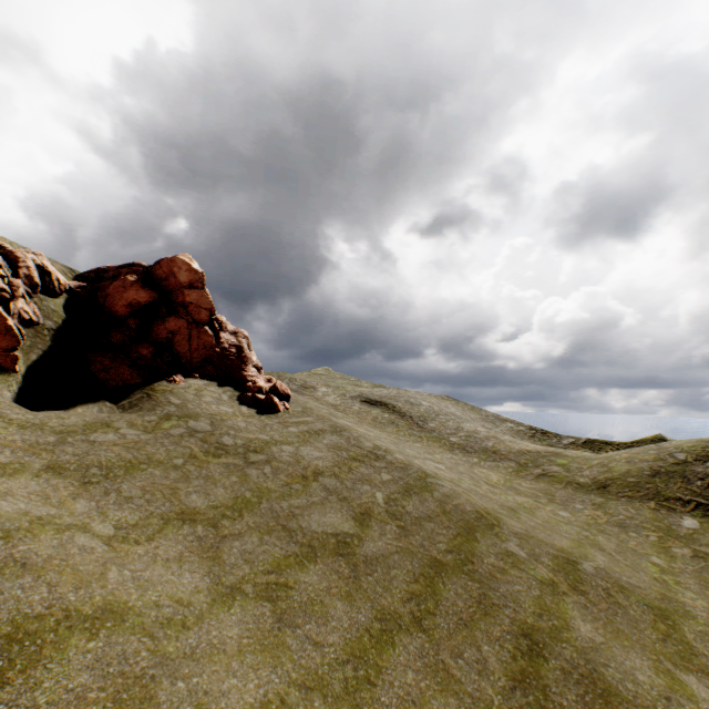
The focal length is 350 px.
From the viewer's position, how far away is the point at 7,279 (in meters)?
15.8

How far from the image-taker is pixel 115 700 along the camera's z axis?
6.10 m

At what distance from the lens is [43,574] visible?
7582 mm

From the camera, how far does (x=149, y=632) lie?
747 cm

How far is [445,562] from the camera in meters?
12.7

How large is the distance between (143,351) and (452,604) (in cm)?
2009

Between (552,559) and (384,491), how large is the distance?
708 cm

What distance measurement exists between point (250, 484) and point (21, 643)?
27.0 ft

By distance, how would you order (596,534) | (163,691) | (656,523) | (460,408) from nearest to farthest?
(163,691)
(596,534)
(656,523)
(460,408)

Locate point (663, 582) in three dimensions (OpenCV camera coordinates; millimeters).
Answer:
(13388, 9879, 15383)

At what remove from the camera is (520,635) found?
10367mm

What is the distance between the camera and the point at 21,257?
1802 centimetres

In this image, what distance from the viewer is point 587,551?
1622 centimetres

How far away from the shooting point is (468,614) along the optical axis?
35.4ft

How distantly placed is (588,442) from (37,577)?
59.0 m

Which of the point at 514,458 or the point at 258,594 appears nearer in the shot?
the point at 258,594

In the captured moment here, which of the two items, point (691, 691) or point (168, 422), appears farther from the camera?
point (168, 422)

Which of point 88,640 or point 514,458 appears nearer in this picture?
point 88,640

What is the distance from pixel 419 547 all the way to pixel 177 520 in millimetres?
8464

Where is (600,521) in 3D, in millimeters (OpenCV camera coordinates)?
(15069, 10193, 21672)

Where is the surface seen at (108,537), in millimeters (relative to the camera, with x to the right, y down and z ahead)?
(-6720, 4998, 9664)

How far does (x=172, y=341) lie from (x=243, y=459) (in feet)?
35.2

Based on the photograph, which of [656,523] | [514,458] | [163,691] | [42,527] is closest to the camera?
[163,691]
